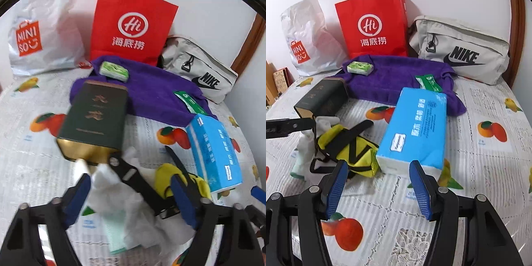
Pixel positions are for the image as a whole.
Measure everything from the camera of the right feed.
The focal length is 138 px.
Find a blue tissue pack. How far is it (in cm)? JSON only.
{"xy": [416, 130], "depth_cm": 18.4}
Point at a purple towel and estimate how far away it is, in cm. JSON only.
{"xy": [398, 81], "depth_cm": 37.1}
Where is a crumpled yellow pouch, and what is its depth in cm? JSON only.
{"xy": [353, 152], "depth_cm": 20.1}
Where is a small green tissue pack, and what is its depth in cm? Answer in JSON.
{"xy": [360, 67], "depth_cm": 41.2}
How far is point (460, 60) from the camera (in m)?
0.327
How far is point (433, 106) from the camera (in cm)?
21.0
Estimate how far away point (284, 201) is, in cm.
6.2
